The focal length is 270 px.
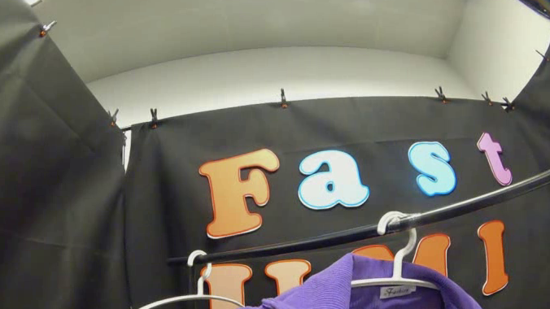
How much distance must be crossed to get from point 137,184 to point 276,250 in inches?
28.10

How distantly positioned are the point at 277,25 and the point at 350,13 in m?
0.66

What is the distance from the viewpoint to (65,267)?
1.381 ft

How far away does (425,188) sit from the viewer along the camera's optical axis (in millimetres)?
795

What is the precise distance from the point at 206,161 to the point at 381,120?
0.68 m

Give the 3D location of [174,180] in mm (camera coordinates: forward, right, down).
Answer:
(855, -350, 96)

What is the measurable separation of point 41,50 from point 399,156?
117.1 centimetres

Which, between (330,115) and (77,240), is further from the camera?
(330,115)

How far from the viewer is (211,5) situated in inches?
67.31

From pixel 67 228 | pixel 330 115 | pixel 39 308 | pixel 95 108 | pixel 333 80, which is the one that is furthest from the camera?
pixel 333 80

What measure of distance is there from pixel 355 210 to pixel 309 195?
0.512ft

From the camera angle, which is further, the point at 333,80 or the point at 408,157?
the point at 333,80

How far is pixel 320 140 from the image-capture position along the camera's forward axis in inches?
35.59

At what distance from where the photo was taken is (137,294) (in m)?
0.65

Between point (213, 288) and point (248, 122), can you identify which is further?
point (248, 122)

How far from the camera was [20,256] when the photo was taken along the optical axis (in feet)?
0.96

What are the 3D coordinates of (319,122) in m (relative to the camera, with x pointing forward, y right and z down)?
(0.943, 0.164, -0.136)

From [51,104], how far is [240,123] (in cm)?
65.0

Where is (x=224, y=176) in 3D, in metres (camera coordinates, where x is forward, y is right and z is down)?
(0.848, -0.165, 0.080)

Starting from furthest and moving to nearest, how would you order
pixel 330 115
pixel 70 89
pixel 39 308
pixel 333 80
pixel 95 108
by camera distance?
pixel 333 80
pixel 330 115
pixel 95 108
pixel 70 89
pixel 39 308

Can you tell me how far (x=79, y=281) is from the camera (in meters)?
0.45

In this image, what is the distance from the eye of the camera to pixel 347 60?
206.5 cm

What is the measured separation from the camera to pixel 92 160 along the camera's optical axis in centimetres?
68.9
